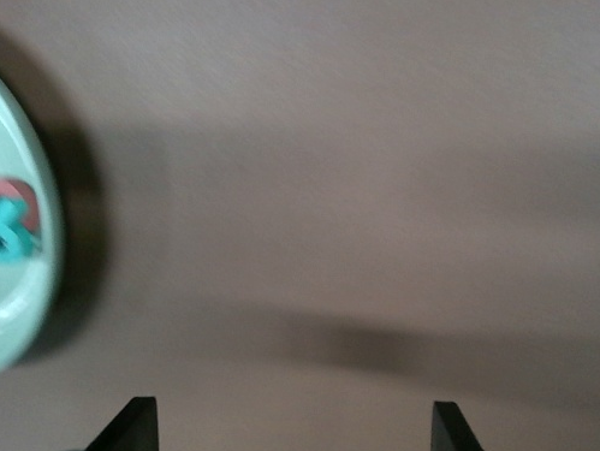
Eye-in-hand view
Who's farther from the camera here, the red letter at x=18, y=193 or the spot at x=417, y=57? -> The red letter at x=18, y=193.
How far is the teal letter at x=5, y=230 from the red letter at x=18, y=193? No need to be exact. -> 19 millimeters.
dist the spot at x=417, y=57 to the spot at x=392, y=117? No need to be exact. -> 25 millimeters.
